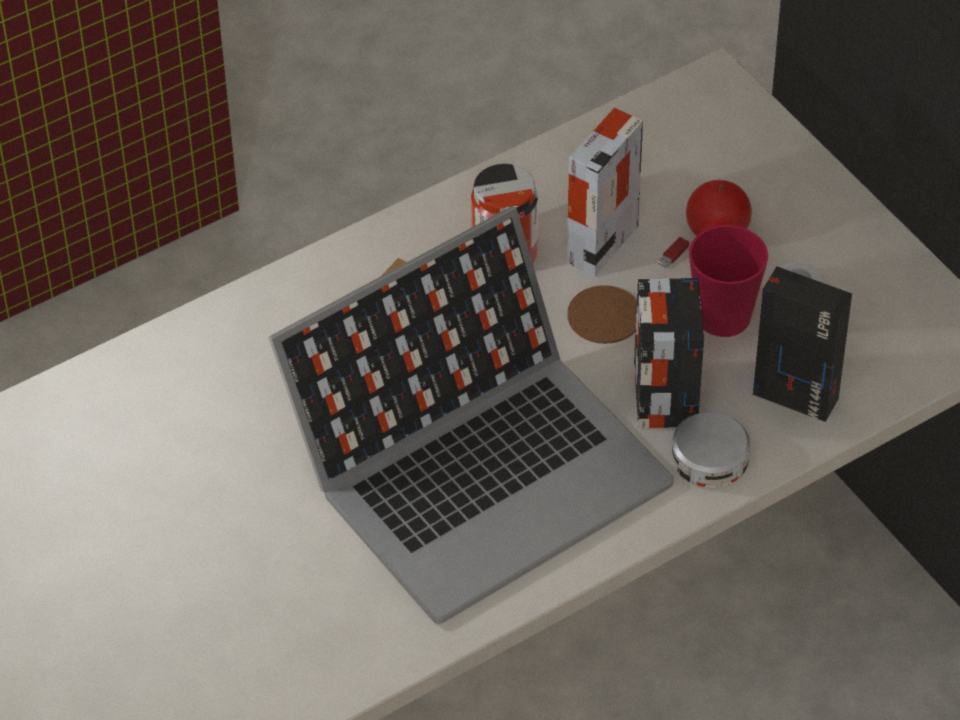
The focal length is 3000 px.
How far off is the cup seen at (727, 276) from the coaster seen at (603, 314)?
0.5ft.
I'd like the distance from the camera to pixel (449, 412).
10.9ft.
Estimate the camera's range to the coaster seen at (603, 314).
11.3ft.
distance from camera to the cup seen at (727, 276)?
11.3ft.
